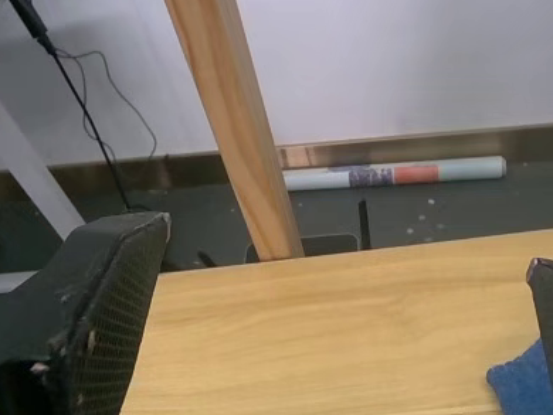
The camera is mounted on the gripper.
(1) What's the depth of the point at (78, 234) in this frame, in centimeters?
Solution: 8
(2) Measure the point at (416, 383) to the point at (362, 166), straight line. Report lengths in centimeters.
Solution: 108
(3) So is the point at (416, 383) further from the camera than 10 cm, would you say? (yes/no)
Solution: Yes.
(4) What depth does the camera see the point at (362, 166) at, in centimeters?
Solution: 131
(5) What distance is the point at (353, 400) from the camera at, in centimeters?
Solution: 27
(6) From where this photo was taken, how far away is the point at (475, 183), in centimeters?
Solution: 119
